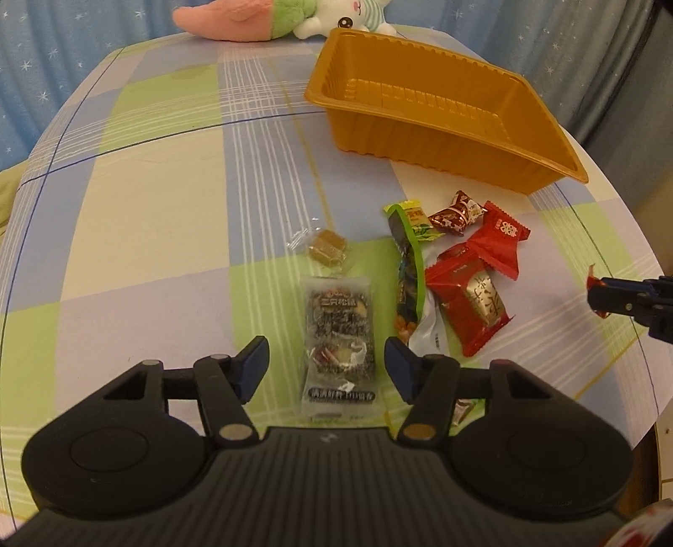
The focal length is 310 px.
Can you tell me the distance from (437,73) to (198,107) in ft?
0.98

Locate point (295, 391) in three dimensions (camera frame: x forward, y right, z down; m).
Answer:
(0.171, -0.019, 0.072)

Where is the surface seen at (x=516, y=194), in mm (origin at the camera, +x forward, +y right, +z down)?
(278, 196, -75)

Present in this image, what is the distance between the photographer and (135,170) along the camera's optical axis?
250mm

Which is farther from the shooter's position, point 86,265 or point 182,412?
point 86,265

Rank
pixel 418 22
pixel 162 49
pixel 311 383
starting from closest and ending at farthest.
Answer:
pixel 311 383, pixel 162 49, pixel 418 22

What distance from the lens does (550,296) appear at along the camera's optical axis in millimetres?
219

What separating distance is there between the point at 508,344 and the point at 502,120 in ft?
1.04

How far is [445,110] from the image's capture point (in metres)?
0.34

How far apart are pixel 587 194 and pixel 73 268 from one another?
571mm

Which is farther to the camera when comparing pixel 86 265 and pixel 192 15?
pixel 192 15

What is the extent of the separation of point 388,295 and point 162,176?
0.721 ft

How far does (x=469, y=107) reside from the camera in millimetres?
353

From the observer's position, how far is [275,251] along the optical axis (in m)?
0.22

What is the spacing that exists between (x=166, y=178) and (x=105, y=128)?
0.531 ft

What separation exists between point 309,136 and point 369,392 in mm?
239

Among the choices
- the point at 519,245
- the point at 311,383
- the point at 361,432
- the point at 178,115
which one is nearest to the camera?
the point at 361,432

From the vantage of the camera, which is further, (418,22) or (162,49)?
(418,22)

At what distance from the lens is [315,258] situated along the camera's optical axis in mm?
216

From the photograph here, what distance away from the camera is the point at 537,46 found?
710mm

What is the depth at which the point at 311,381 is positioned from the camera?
155 millimetres

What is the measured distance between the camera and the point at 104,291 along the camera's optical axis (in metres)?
0.19

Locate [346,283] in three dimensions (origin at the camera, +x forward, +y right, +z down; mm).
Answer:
(188, 11, 10)
